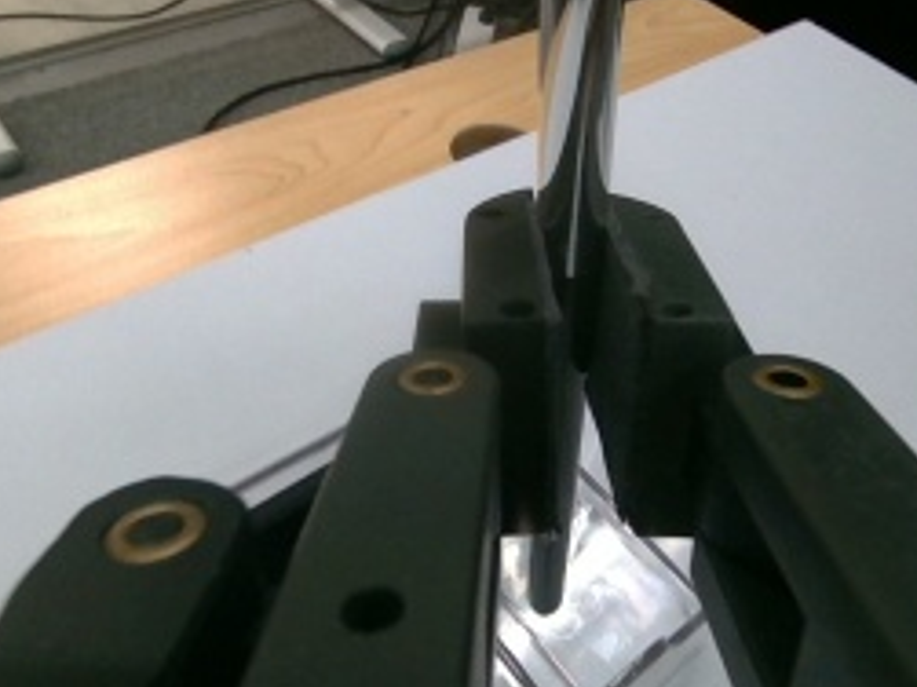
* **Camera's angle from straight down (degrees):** 41
